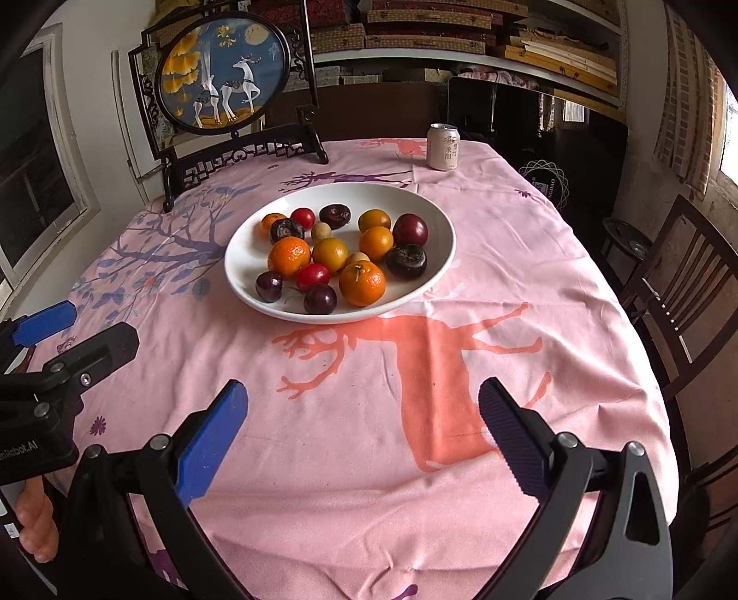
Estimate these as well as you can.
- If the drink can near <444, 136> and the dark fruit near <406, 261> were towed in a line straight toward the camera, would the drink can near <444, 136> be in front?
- No.
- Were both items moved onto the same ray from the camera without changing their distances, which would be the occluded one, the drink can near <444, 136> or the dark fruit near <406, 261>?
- The drink can.
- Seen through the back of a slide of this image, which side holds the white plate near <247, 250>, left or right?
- Right.
